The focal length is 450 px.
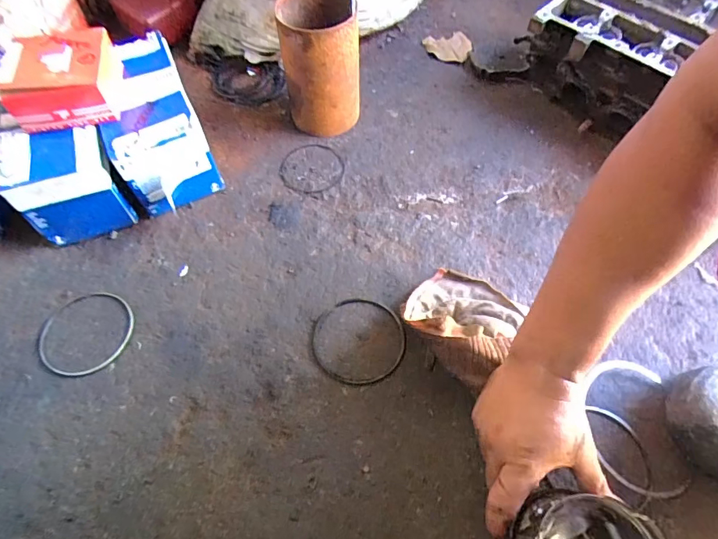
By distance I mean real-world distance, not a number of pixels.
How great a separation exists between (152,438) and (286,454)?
0.133 m

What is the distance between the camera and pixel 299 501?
16.04 inches

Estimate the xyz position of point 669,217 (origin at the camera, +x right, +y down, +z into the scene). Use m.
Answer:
(0.217, -0.036, 0.313)

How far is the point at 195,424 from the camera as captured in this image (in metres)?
0.443

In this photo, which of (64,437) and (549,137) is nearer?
(64,437)

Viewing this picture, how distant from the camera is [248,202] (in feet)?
1.928

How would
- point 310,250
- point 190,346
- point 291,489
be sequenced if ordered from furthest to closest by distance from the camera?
point 310,250, point 190,346, point 291,489

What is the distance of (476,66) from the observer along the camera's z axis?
0.713 m

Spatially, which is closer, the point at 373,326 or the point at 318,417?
the point at 318,417

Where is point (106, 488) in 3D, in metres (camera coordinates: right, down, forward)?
(-0.233, 0.202, 0.415)

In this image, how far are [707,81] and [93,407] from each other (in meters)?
0.569

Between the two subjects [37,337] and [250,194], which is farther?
[250,194]

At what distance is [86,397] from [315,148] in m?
0.412

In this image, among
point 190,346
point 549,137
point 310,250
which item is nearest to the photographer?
point 190,346

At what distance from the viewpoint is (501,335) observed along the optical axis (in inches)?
17.75

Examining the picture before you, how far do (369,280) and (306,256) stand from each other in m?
0.083

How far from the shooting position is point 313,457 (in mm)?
427

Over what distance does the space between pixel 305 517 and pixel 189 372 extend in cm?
18.6

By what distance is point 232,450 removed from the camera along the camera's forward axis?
43.0 cm

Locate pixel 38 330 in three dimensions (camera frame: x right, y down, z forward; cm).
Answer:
(-35.3, 6.8, 49.4)

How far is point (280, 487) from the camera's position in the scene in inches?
16.29

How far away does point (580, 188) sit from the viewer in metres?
0.599

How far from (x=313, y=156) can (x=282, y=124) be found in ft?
0.272
